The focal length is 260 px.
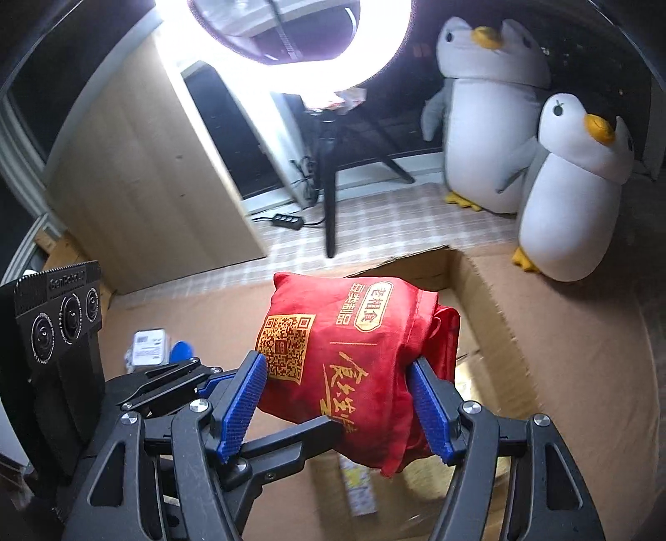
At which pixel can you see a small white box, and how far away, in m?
[146, 350], 0.338 m

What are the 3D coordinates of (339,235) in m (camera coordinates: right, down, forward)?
(0.007, -0.079, 0.377)

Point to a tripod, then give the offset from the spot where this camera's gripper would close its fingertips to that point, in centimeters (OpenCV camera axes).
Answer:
(329, 175), offset (-0.7, -17.8, 17.0)

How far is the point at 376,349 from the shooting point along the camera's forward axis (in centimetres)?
10.8

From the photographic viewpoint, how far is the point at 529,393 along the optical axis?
0.137m

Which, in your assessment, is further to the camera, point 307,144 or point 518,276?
point 307,144

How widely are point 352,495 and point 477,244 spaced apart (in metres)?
0.313

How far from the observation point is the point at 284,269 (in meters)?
0.377

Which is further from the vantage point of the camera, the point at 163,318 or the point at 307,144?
the point at 163,318

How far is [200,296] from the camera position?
1.352 feet

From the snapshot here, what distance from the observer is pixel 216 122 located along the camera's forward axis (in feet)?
1.125

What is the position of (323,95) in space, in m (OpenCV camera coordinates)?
(-0.012, -0.206, 0.216)

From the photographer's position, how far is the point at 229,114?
32.8cm

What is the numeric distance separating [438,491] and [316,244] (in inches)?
13.60

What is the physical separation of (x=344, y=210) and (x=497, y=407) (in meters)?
0.350

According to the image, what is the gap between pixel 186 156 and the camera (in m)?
0.281

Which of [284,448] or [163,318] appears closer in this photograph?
[284,448]

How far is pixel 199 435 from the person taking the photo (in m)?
0.060

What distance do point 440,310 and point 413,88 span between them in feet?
1.168
